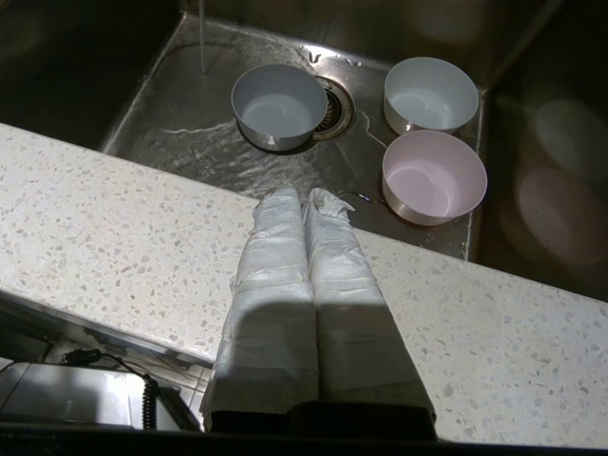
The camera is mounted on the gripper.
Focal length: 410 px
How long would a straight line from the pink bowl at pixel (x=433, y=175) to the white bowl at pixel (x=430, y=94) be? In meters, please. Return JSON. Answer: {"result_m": 0.135}
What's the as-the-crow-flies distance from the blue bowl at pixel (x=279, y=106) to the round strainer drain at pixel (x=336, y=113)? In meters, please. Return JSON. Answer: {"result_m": 0.080}
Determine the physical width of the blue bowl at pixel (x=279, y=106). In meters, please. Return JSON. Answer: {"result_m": 0.119}
